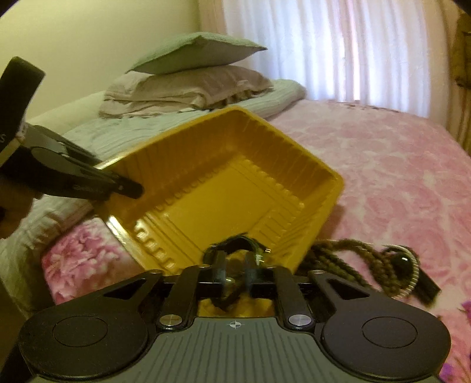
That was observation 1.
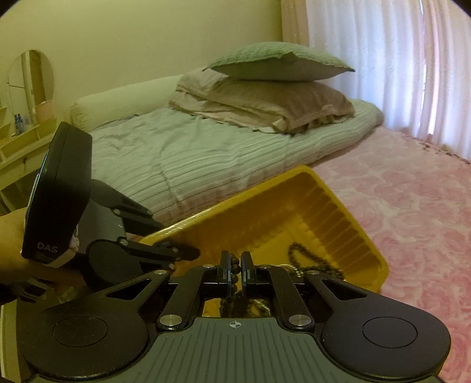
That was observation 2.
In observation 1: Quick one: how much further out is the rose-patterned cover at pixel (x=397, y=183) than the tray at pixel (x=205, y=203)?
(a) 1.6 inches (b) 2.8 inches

b

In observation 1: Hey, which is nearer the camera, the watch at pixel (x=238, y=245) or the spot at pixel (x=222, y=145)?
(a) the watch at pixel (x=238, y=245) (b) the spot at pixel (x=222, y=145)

a

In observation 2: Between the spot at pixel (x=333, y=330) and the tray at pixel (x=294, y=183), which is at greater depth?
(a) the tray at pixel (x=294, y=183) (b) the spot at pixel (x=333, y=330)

a

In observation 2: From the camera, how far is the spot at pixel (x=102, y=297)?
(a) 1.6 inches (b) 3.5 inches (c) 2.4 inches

c

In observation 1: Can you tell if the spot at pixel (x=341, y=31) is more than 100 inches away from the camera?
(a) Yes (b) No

b

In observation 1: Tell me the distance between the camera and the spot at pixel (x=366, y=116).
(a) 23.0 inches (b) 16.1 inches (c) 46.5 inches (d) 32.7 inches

d

